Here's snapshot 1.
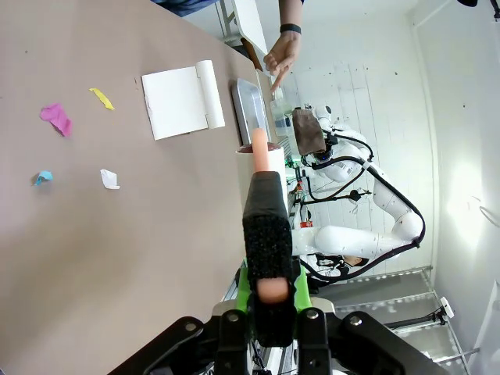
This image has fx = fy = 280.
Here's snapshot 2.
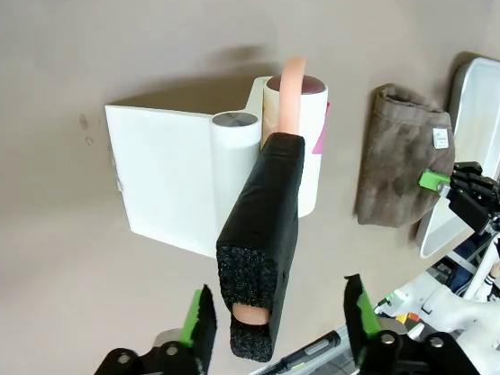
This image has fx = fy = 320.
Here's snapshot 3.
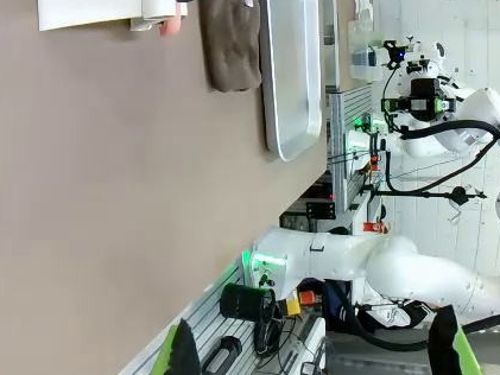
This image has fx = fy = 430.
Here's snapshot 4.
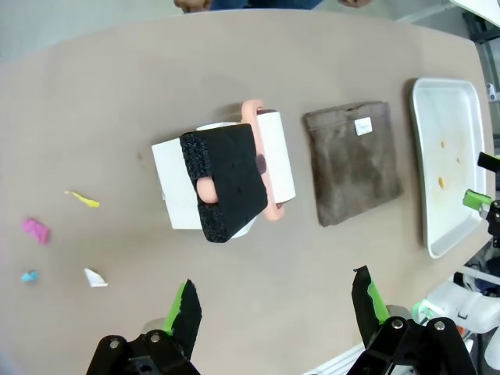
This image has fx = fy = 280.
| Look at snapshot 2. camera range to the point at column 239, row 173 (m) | 0.16 |
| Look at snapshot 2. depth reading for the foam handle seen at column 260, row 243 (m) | 0.10 |
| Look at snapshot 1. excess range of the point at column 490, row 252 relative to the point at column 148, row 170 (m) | 1.66 |
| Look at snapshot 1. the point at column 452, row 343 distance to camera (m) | 2.36 |
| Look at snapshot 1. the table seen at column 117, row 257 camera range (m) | 0.30 |
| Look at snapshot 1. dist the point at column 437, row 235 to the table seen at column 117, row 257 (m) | 4.38 |
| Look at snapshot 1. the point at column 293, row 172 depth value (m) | 2.27 |
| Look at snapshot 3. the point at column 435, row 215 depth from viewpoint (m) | 3.61 |
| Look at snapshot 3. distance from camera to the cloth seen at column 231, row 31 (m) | 0.56 |
